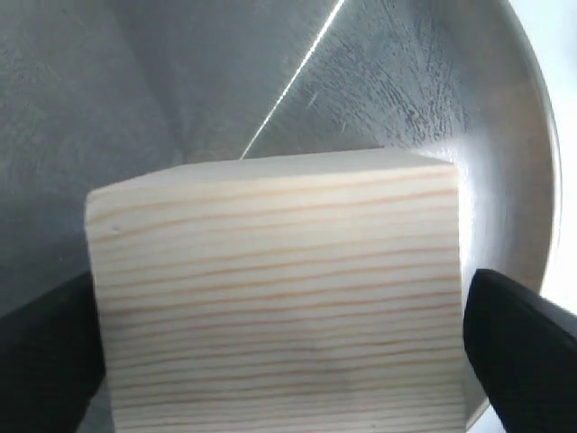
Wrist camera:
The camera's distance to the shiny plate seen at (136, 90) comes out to 168 mm.
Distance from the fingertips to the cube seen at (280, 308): 34 mm.
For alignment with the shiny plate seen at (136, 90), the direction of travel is left.
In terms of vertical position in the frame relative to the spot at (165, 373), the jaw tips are further up.
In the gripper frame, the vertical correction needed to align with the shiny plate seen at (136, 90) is 53 mm up.
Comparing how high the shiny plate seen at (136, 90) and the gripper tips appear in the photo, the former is higher.
